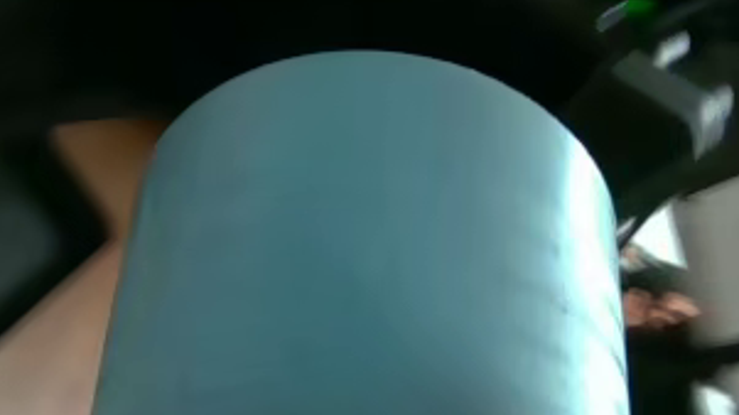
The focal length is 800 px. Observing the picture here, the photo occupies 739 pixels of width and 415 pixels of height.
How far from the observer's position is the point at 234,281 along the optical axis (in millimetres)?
86

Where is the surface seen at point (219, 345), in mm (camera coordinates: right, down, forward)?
(-16, 14, 83)

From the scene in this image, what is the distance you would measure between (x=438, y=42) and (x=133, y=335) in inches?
3.16

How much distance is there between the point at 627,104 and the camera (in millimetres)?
126

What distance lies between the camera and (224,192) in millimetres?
94

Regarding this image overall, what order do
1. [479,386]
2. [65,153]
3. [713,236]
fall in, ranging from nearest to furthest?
[479,386] → [713,236] → [65,153]

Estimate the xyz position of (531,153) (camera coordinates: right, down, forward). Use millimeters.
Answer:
(20, -7, 101)

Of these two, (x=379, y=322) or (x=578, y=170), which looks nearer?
(x=379, y=322)

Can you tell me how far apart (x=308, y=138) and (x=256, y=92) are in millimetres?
11

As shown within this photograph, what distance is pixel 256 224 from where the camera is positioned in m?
0.089

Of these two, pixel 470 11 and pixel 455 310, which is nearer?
pixel 455 310

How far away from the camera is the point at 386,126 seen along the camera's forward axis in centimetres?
9.5

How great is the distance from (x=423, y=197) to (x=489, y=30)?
0.058 metres

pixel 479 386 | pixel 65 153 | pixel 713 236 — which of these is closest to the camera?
pixel 479 386

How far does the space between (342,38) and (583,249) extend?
2.78 inches

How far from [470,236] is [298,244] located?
20 millimetres

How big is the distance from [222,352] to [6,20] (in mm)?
71

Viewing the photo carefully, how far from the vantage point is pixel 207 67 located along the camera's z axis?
0.169 metres

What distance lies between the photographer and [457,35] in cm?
14.2

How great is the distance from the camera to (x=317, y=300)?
0.273ft

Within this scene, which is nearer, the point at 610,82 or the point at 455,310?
the point at 455,310

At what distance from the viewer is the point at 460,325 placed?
3.31 inches

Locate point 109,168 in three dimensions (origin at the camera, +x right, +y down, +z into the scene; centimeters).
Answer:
(-25.6, -3.8, 78.7)
